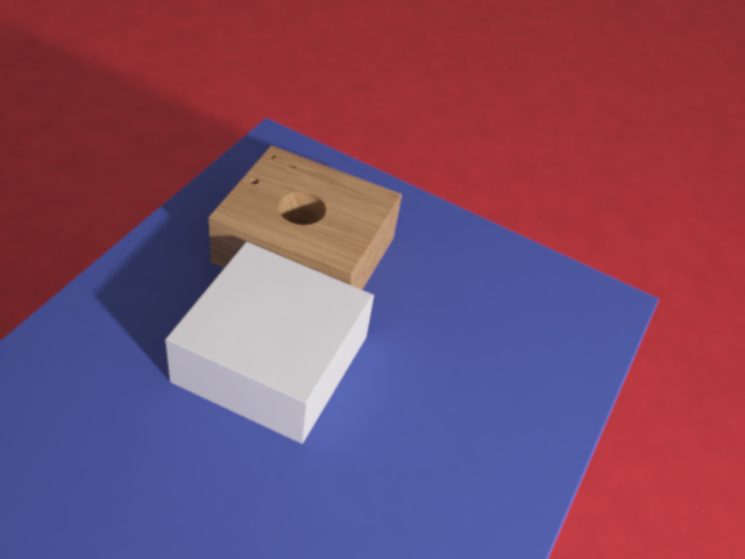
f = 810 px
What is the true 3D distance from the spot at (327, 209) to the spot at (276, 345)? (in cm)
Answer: 18.9
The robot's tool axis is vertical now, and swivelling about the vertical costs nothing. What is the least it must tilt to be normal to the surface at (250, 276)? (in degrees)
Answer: 0
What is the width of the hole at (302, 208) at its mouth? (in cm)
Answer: 5.1
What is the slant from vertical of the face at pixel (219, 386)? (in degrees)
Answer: 0
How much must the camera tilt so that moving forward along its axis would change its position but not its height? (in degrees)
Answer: 47
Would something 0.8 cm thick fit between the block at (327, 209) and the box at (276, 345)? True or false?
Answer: true
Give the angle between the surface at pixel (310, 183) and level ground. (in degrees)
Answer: 0
